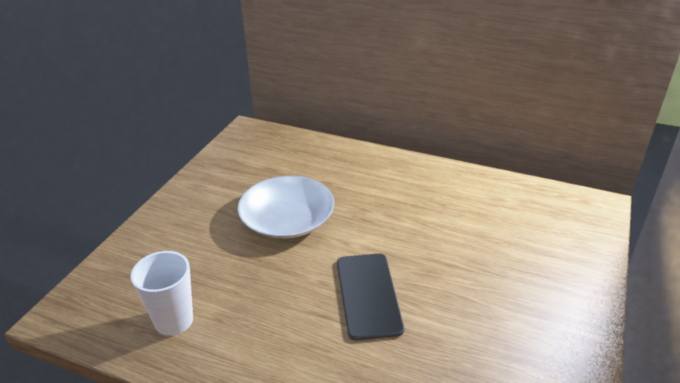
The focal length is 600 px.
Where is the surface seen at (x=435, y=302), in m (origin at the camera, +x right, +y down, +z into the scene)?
(0.132, 0.153, 0.838)

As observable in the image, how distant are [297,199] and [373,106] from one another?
0.30 meters

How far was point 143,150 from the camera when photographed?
245.5cm

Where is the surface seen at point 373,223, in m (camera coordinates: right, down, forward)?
(0.053, 0.052, 0.974)

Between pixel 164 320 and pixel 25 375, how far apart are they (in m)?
1.07

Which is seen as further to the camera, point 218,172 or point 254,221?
point 218,172

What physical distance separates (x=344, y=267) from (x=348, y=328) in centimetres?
11.5

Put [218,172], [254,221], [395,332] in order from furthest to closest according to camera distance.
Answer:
[218,172] → [254,221] → [395,332]

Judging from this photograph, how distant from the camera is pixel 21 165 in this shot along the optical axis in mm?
2381

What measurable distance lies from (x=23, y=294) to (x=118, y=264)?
44.39 inches

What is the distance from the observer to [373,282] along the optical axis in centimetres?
85.9

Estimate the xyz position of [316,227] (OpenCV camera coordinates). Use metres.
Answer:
(-0.036, 0.055, 0.920)

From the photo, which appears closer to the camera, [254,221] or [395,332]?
[395,332]

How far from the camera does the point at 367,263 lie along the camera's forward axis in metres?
0.89

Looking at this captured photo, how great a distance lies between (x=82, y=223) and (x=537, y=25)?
1.68 meters

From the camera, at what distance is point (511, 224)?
967mm

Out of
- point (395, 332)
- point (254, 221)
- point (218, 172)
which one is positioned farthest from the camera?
point (218, 172)

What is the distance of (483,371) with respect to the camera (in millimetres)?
746

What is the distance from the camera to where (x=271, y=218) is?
98.2cm

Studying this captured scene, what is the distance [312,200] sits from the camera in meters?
1.01

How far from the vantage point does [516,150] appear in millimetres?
1143

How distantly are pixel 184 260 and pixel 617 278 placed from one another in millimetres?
607

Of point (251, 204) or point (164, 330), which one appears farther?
point (251, 204)
